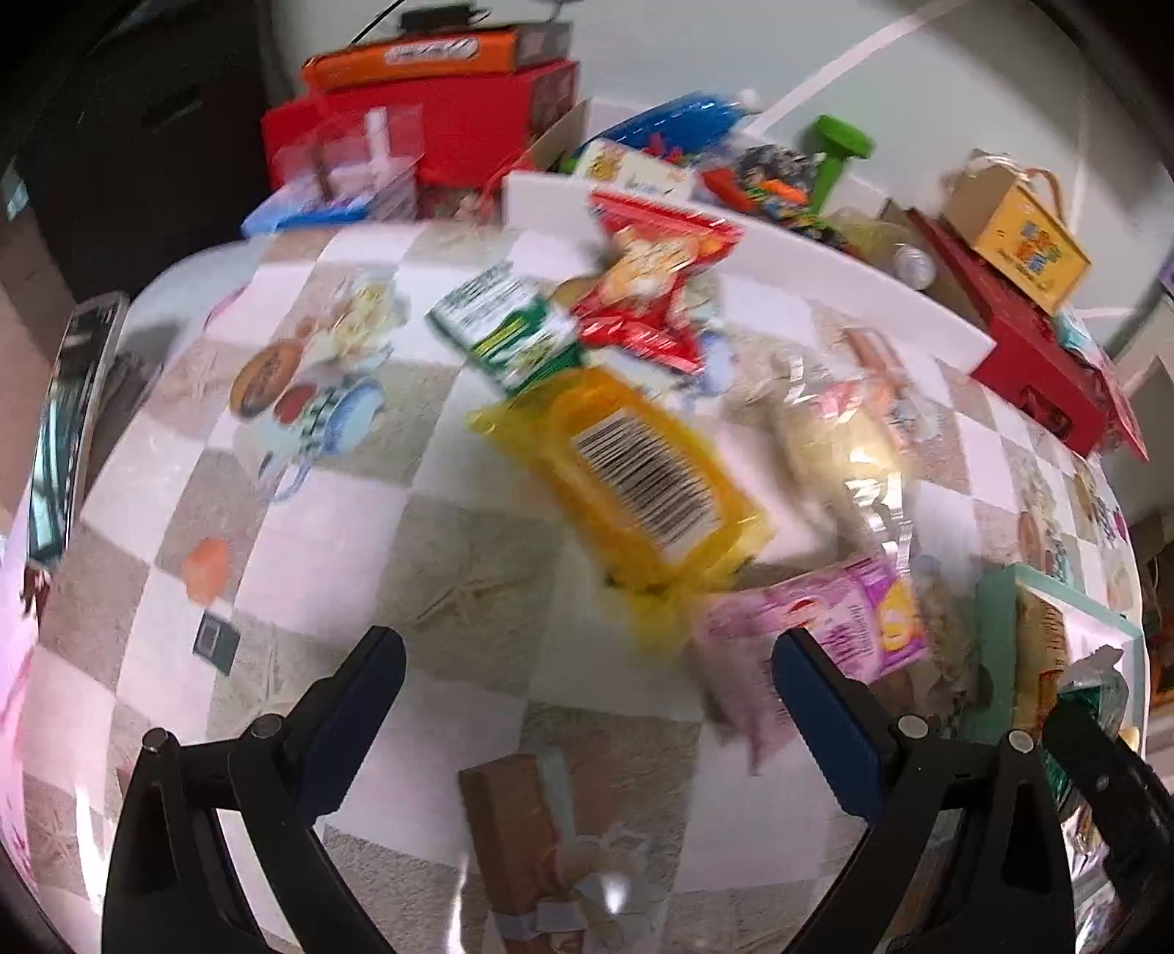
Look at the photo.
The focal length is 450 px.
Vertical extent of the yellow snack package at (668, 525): 4.8 cm
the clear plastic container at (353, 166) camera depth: 30.0 cm
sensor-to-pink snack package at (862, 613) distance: 13.2 cm
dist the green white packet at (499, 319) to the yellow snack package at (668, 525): 11.9 cm
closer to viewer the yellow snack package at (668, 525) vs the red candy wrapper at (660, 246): the yellow snack package
